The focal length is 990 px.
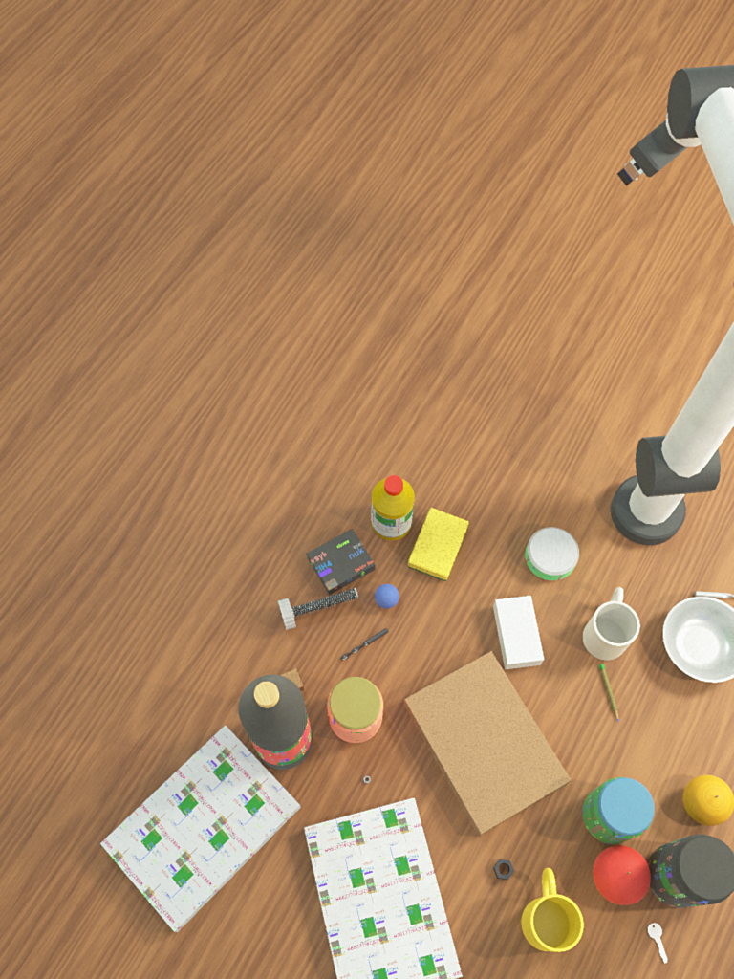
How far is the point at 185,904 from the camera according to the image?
1405 mm

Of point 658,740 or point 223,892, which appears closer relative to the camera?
point 223,892

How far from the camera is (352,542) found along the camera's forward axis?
1639mm

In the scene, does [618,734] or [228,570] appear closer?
[618,734]

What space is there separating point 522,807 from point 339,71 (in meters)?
1.544

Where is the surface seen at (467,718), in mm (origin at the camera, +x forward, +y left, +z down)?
(1510, -154, 349)

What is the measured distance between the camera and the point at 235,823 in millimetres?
1451

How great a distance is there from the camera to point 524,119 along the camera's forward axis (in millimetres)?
2067

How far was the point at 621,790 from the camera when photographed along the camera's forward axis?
1393mm

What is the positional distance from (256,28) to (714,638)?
1.597 metres

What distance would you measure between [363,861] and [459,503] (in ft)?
1.973

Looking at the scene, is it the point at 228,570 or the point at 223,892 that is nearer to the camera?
the point at 223,892

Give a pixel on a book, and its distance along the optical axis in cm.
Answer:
(200, 828), 144.8 cm

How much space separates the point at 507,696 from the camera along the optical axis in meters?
1.524

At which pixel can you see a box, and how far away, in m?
[340,561], 1.625 m

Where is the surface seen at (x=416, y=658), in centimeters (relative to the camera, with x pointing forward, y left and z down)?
(158.4, -7.9, 27.0)

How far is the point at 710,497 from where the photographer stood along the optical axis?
1704mm

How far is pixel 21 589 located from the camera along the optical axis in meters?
1.630

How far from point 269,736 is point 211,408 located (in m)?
0.687
